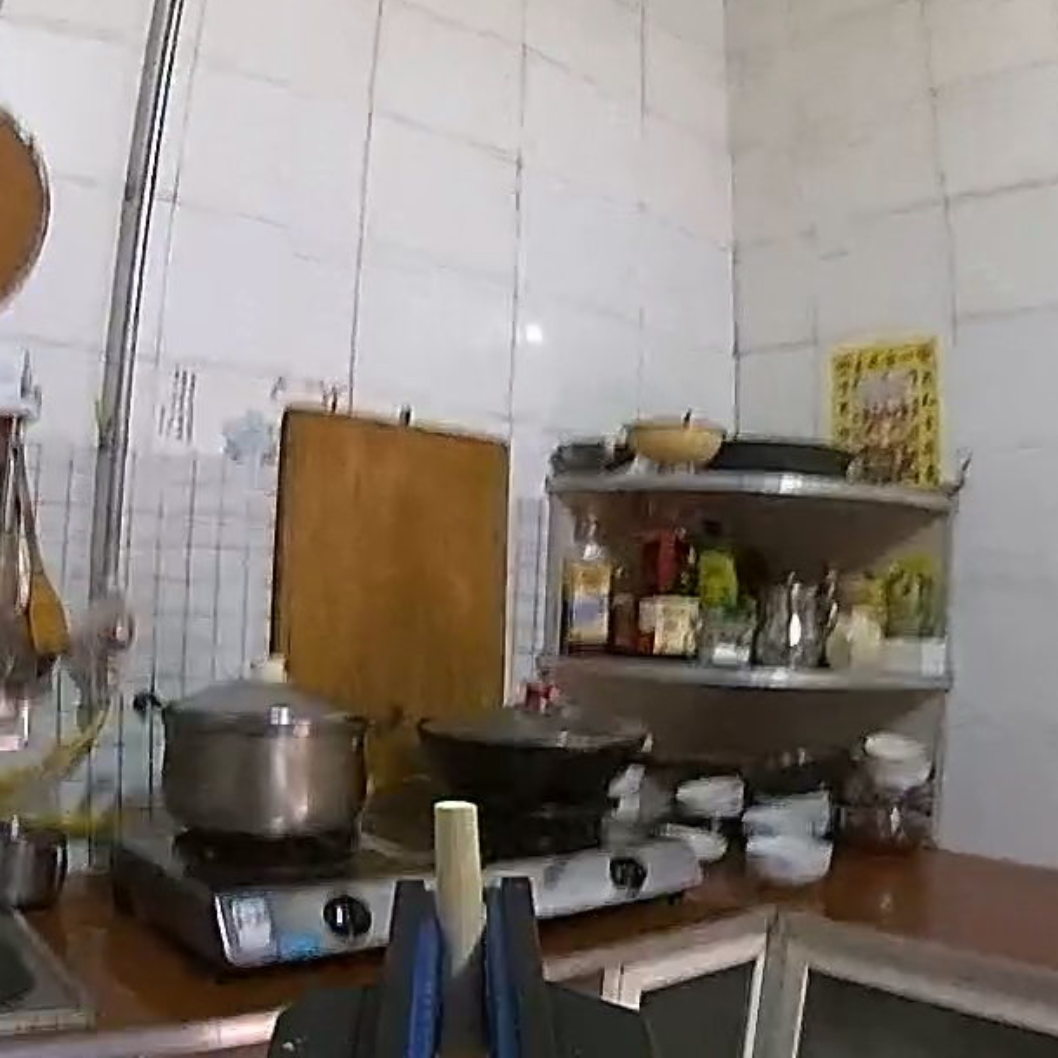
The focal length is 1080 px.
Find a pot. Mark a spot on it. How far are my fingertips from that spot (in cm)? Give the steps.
Where the fingertips would meet: at (457, 930), depth ≈ 13.1 cm
Pot: at (261, 754), depth ≈ 116.1 cm
Ahead = object depth − fingertip depth = 116.1 − 13.1 = 103.0 cm
Right of the fingertips ≈ -21.6 cm
Down from the fingertips ≈ 8.0 cm
Total distance = √(ahead² + right² + down²) = √(103.0² + (-21.6)² + 8.0²) = 105.5 cm
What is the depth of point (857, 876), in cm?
157.7
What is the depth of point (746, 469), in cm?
173.3
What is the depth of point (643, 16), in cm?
199.9
